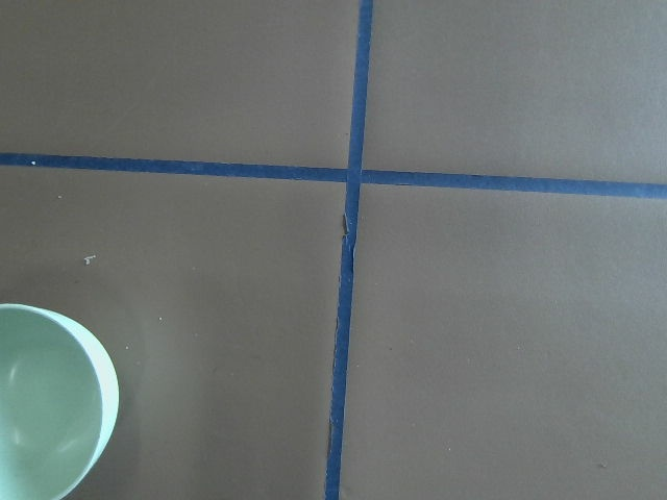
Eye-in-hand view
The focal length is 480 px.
the depth at the spot at pixel 196,16? Use a full sentence. Looking through the camera, the spot at pixel 196,16 is about 37.2 cm away.
Is the spot at pixel 118,457 at less than 20 cm from the camera? no
Tell me the distance between the camera and the spot at pixel 299,185. Use a full sentence. In camera coordinates, the spot at pixel 299,185 has a depth of 36.0 cm.
Now find how far the spot at pixel 453,183 is from the spot at pixel 118,457. Use a full sentence. The real-world distance between the spot at pixel 118,457 and the spot at pixel 453,183 is approximately 32.4 cm.
how far apart the spot at pixel 367,67 and the spot at pixel 299,185
Use a full sentence. The direct distance between the spot at pixel 367,67 and the spot at pixel 299,185 works out to 10.2 cm.
